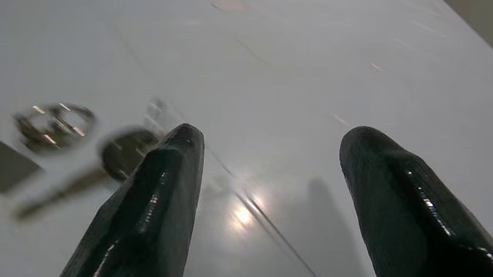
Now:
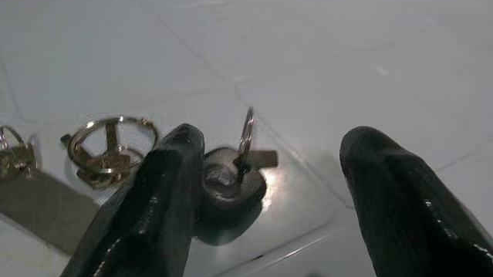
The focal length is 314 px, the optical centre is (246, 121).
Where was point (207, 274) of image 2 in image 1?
hidden
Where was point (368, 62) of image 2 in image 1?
[297, 81]
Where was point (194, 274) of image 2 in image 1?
hidden
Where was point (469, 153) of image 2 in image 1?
hidden
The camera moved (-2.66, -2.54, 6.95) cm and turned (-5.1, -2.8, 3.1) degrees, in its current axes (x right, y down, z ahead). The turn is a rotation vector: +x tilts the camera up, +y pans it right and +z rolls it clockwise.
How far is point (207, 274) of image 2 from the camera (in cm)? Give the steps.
In image 1: hidden, so can't triangulate
Depth by eye ≈ 10.8 cm
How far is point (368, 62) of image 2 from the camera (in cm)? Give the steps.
In image 1: (297, 81)
Lens distortion: small
With the camera's turn undone = (297, 81) rotated by (5.1, 2.8, -3.1) degrees = (311, 48)
Disparity in x = 311 - 368 = -57 px
Pixels from centre = 311 - 246 = 65 px
Depth = (focal length · move right - pixels from centre · move ahead) / disparity = (314 · (-2.66) - 65 · 6.95) / (-57) = (-835.24 - 451.75) / (-57) = -1286.99 / (-57) = 22.6 cm
